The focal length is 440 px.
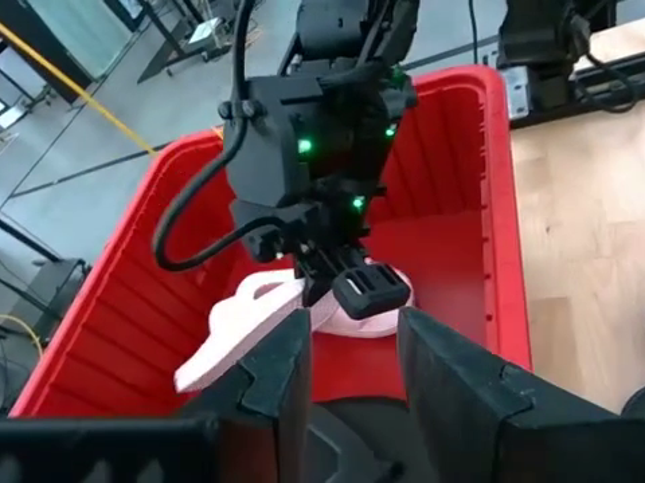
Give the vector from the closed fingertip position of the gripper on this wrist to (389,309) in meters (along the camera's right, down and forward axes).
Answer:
(0.042, 0.031, 0.218)

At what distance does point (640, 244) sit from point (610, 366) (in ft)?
0.46

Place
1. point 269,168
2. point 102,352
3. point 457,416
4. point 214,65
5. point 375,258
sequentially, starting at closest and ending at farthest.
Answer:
point 457,416
point 269,168
point 102,352
point 375,258
point 214,65

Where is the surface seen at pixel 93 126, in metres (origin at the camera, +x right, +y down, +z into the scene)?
(-2.446, -1.226, 4.565)

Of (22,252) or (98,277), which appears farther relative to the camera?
(22,252)

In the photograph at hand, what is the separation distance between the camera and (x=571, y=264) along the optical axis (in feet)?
1.57

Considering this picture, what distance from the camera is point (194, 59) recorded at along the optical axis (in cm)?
430.2

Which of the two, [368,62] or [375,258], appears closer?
[368,62]

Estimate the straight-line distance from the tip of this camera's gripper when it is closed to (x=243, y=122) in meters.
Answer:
0.18

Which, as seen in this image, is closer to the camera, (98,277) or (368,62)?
(368,62)

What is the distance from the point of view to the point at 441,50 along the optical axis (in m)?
2.58

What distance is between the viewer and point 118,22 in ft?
17.51

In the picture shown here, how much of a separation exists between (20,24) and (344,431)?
559.1 centimetres

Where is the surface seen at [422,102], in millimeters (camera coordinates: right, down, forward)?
(106, -147, 463)

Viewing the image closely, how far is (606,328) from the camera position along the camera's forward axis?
42.4 centimetres

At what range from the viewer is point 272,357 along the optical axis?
0.248 feet

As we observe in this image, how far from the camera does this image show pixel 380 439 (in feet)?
1.39

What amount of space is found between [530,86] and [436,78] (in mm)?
248

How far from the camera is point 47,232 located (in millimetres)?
3410

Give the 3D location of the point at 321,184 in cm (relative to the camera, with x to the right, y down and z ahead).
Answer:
(-0.1, -4.2, 31.8)

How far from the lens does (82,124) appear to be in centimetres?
478.9

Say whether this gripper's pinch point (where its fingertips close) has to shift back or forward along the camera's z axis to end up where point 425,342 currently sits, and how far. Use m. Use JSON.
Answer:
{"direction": "back", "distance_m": 0.024}

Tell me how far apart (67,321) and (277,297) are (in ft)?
0.74

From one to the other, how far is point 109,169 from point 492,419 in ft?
13.34

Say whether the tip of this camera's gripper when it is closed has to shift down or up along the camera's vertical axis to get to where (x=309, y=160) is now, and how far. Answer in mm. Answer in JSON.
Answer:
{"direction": "up", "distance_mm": 69}

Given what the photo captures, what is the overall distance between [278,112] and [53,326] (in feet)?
9.10

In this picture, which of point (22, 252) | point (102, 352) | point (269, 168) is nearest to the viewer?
point (269, 168)
